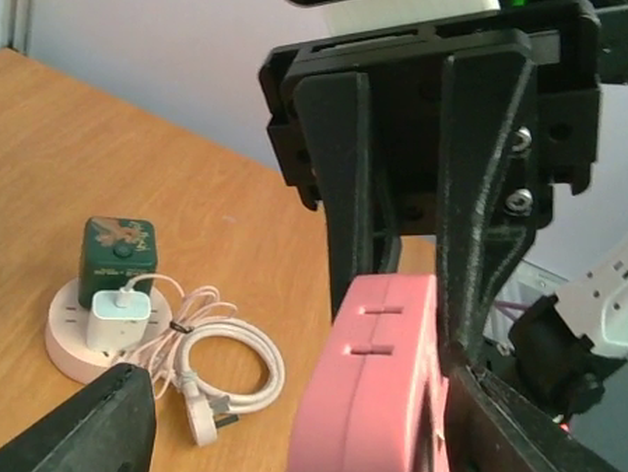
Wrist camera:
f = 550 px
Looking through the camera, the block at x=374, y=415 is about 7.6 cm away.
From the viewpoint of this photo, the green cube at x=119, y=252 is 42.9 cm away.
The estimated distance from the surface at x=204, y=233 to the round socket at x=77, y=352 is 22.8 cm.
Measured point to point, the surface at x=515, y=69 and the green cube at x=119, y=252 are 36.2 cm apart.
